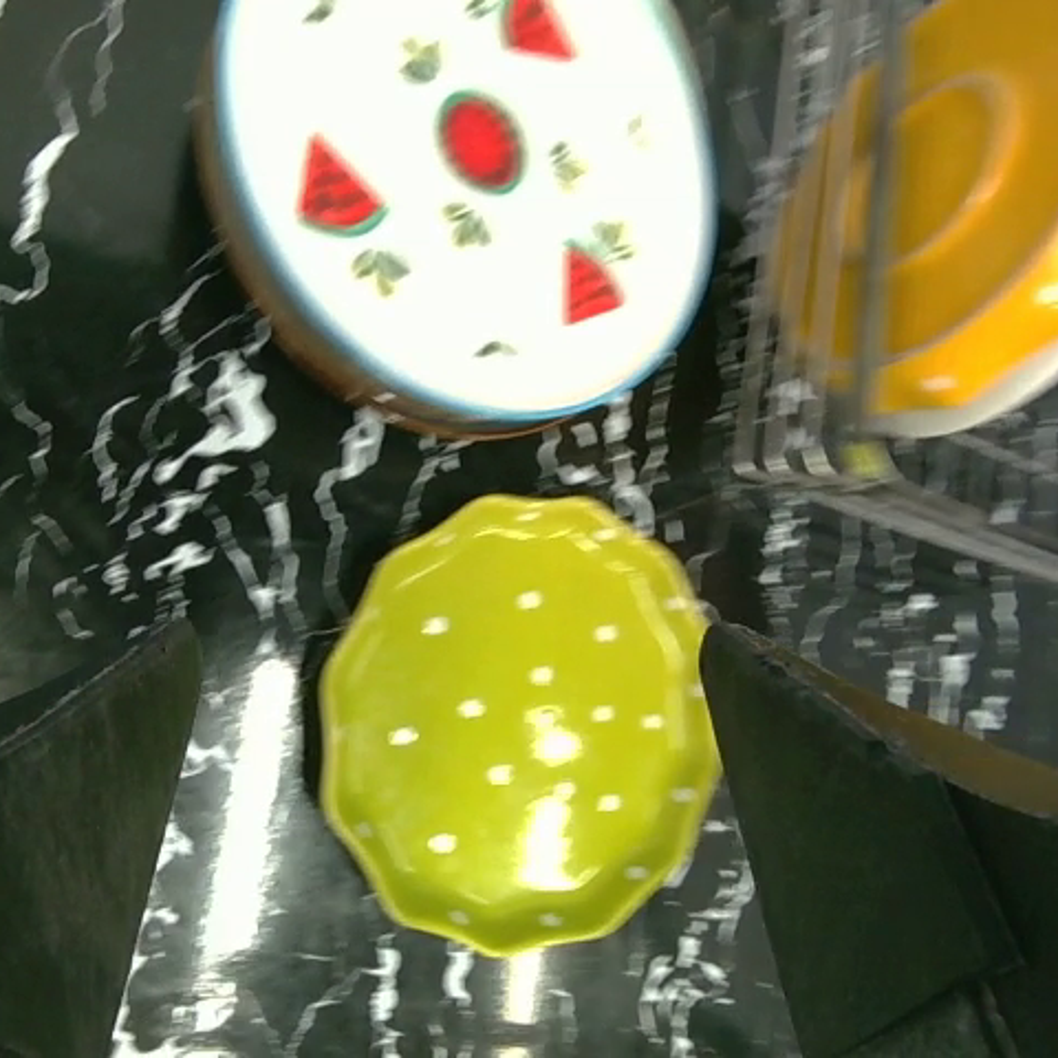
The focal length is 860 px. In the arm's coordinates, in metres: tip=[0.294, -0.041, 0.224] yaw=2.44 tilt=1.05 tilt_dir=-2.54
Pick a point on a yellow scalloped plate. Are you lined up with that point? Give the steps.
Yellow scalloped plate: pixel (521, 770)
Where the gripper would land if lowered vertically: (231, 645)
Error right in the image: about 0.126 m
Error up in the image: about -0.052 m
Image right, in the arm's axes = (cos(yaw), sin(yaw)) = (cos(2.44), sin(2.44)) = (-0.764, 0.645)
Image up, in the arm's axes = (-sin(yaw), cos(yaw)) = (-0.645, -0.764)
Move = error right * image right + error up * image up = 0.126 * (-0.764, 0.645) + (-0.052) * (-0.645, -0.764) = (-0.063, 0.121) m
Goal = tip + move = (0.294, -0.041) + (-0.063, 0.121) = (0.231, 0.080) m
Distance to move = sqrt((-0.063)^2 + 0.121^2) = 0.136 m
Lined up (within 0.02 m)? 0.136 >= 0.02, so no
